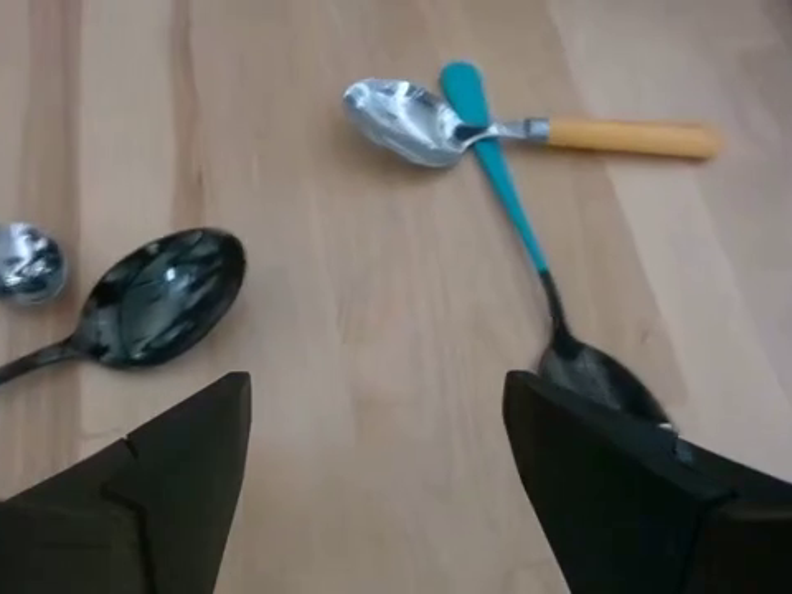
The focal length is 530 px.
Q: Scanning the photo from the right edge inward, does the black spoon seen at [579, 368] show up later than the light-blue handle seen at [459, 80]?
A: no
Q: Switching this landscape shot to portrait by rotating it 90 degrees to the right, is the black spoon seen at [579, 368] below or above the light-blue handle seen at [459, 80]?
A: below
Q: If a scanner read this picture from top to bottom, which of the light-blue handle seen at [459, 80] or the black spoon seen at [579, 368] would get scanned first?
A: the light-blue handle
